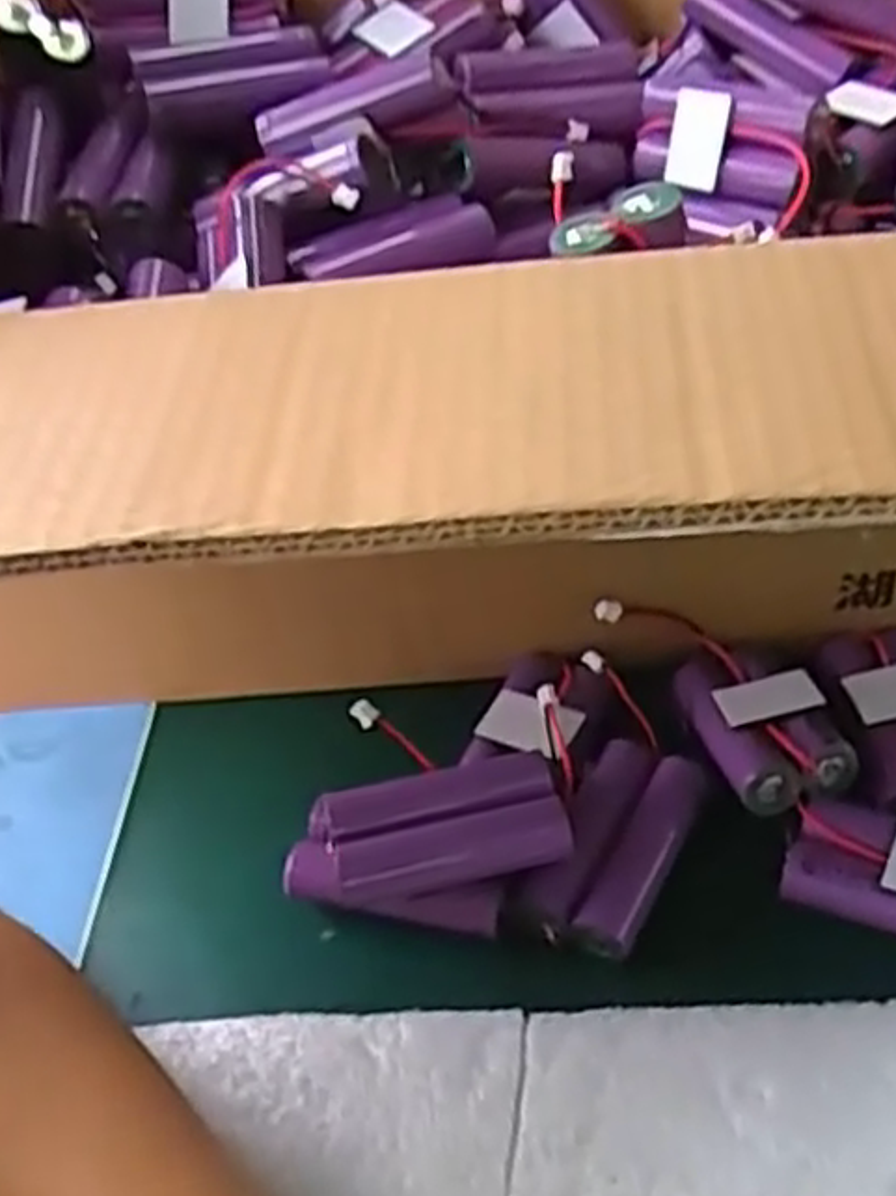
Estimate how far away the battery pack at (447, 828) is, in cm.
35.3
